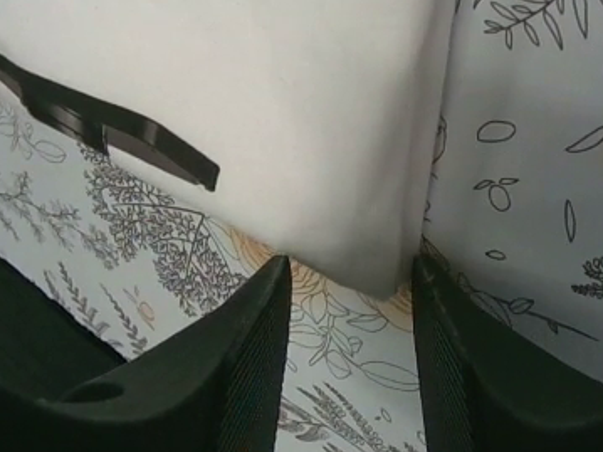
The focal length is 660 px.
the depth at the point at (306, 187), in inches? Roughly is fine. 5
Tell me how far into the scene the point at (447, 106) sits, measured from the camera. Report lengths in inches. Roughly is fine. 5
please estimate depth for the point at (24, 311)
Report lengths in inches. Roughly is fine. 13
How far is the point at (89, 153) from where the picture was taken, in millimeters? 227
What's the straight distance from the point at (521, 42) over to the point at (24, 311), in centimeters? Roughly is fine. 30
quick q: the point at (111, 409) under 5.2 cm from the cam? No.
